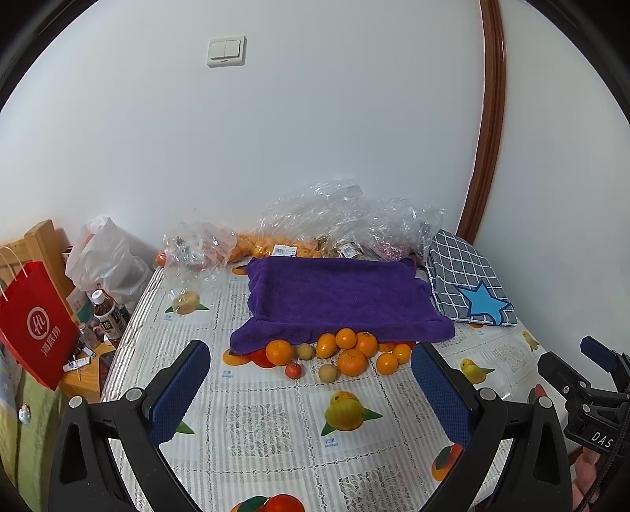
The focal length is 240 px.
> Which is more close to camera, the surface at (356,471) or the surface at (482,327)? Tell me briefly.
The nearer one is the surface at (356,471).
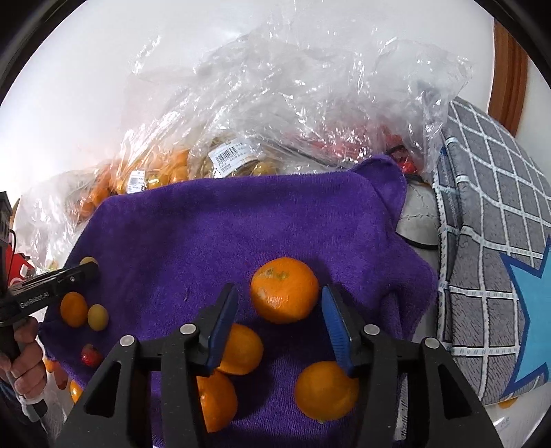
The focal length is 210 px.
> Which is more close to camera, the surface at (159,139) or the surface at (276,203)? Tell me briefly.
The nearer one is the surface at (276,203).
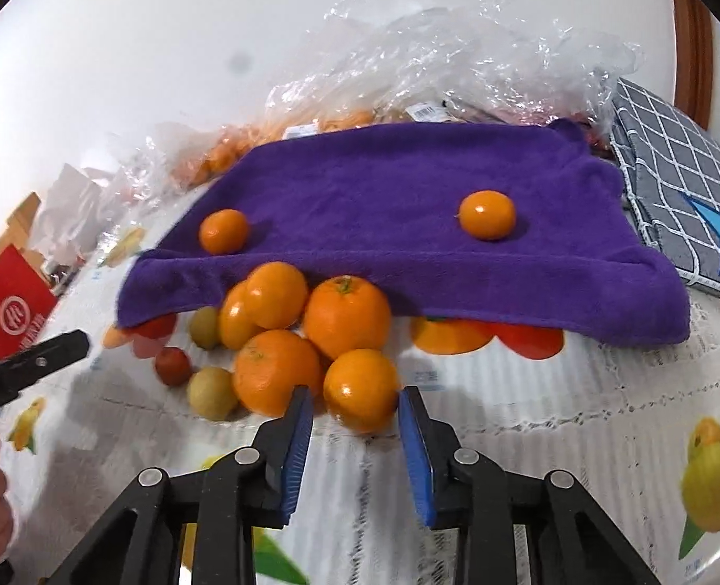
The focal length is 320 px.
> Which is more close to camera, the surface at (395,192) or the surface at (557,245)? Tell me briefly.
The nearer one is the surface at (557,245).
